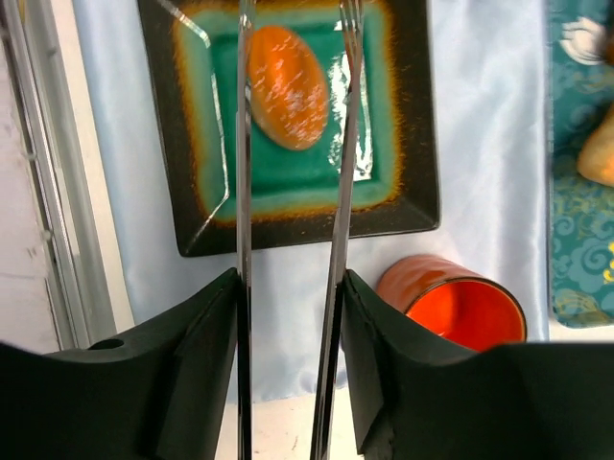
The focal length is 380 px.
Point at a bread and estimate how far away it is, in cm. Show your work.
Position in the image: (286, 76)
Opposite edges: (281, 27), (295, 150)
Size in the image = sqrt((295 - 281)**2 + (150 - 27)**2) = 124 px
Actual size ~ 8.5 cm
Depth = focal length * actual size / size in the image = 380 * 8.5 / 124 = 26.0 cm
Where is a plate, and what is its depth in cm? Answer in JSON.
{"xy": [190, 35], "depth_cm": 27.6}
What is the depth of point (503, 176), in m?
0.309
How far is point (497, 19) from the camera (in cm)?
28.8
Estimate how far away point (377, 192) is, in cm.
29.9
